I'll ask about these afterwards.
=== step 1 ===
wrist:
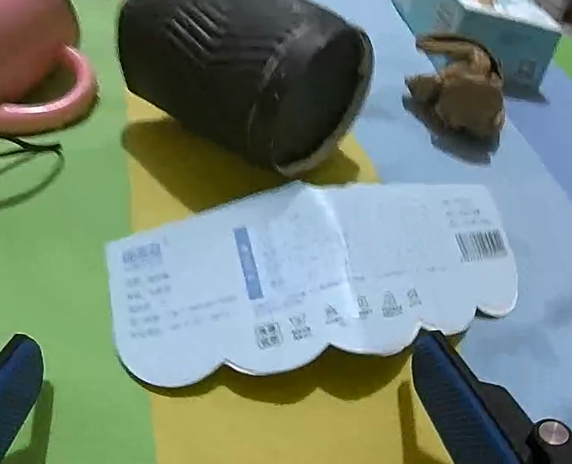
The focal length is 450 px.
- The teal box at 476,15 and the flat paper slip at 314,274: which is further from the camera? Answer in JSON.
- {"result": "teal box"}
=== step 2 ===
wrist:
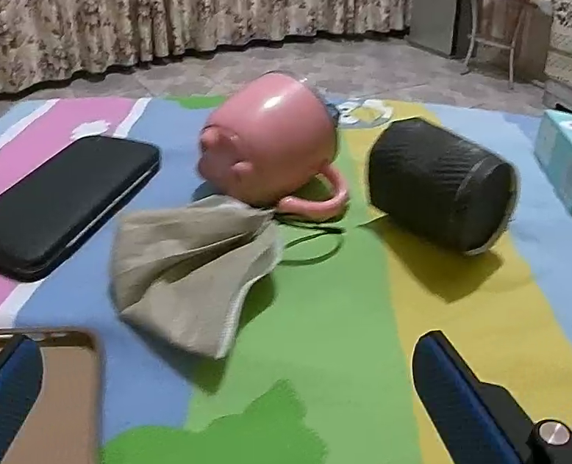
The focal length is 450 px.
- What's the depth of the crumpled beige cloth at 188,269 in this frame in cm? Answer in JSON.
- {"result_cm": 21.2}
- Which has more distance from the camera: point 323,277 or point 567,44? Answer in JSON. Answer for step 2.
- {"result": "point 567,44"}
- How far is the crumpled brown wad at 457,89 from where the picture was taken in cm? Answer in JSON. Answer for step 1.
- {"result_cm": 18.5}
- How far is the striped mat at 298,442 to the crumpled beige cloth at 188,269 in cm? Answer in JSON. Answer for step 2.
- {"result_cm": 9.5}
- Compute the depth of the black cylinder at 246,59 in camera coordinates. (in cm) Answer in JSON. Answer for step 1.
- {"result_cm": 12.6}
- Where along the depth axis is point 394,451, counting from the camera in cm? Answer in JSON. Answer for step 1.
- {"result_cm": 11.7}
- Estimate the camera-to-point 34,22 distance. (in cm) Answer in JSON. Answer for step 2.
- {"result_cm": 173.3}
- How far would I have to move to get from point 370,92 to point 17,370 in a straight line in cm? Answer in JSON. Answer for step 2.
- {"result_cm": 202.6}
